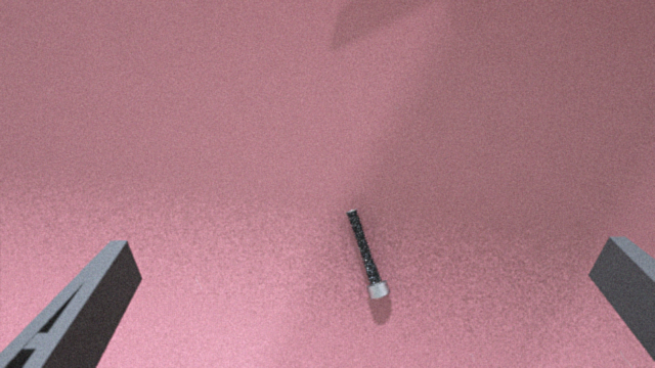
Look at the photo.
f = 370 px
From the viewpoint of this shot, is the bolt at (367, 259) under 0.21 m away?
Yes

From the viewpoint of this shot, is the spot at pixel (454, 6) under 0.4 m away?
Yes

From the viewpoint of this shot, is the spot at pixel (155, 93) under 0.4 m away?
Yes

